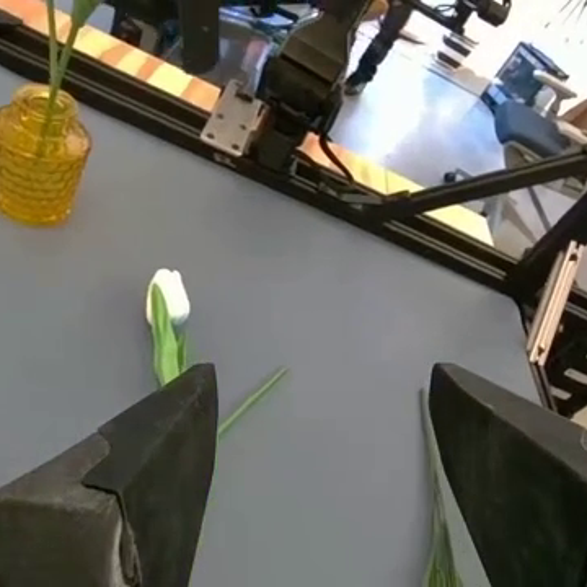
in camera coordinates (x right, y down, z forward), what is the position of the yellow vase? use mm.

(-175, -115, 390)

